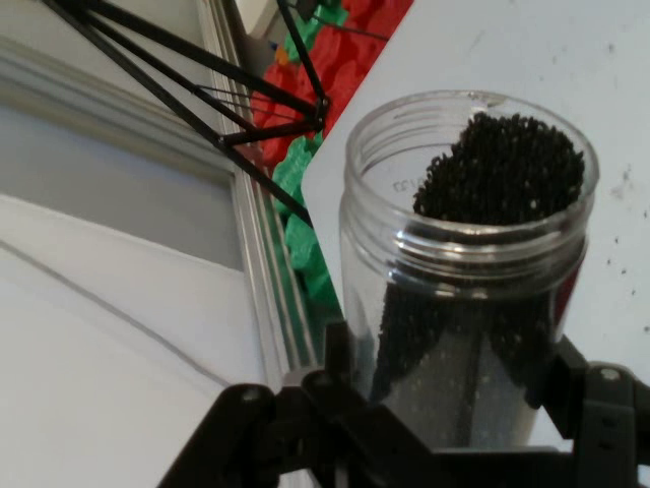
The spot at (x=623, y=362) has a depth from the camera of 396 millimeters.
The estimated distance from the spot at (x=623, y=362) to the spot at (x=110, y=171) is 851 millimeters.
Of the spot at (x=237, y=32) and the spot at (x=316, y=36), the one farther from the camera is the spot at (x=237, y=32).
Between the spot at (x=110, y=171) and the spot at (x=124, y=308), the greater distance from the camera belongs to the spot at (x=110, y=171).
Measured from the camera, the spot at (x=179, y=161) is 1153 millimeters away.
